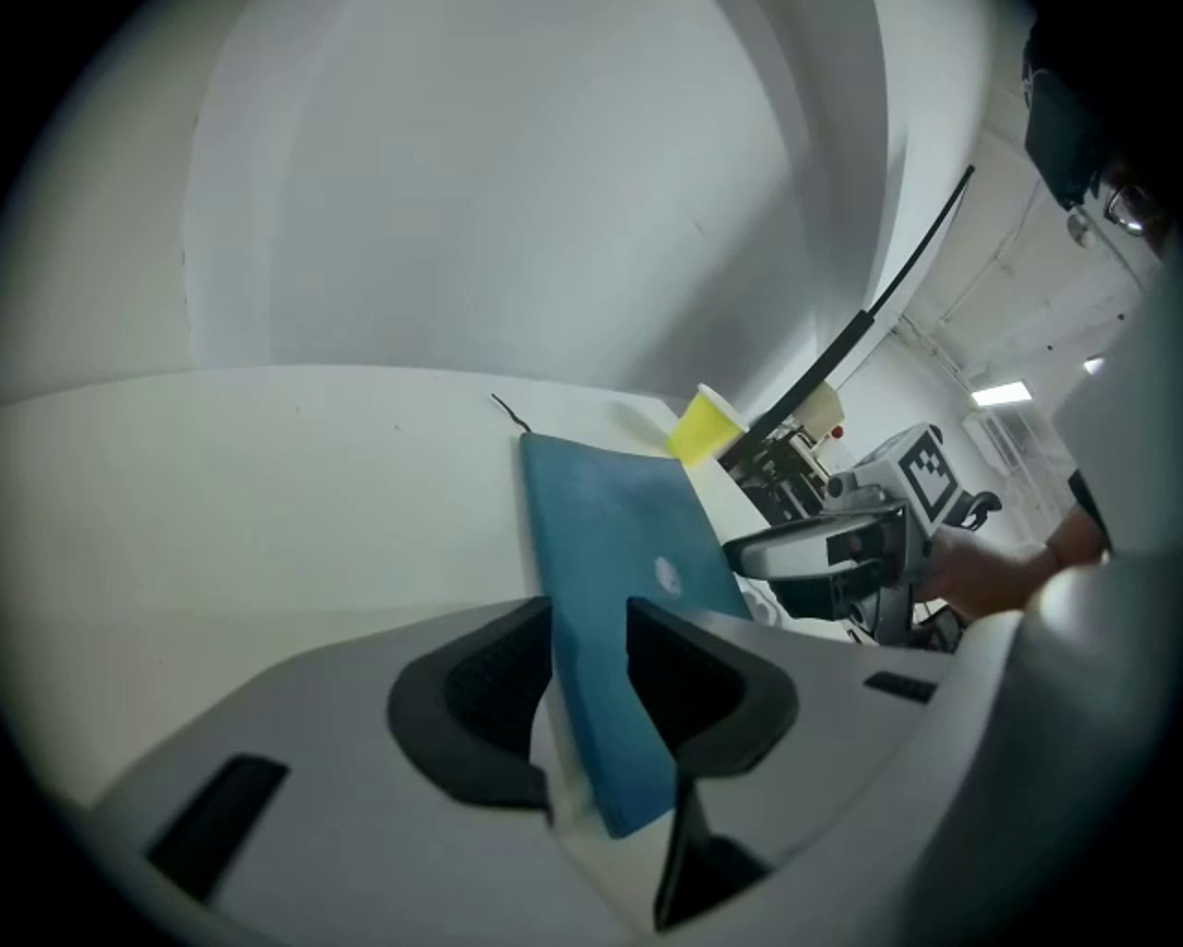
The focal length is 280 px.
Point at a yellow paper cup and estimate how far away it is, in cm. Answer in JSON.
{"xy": [708, 426], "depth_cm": 28.3}
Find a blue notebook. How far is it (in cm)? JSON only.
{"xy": [621, 528], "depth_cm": 17.4}
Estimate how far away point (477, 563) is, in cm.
12.2
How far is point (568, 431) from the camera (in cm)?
23.4
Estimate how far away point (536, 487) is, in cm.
16.8
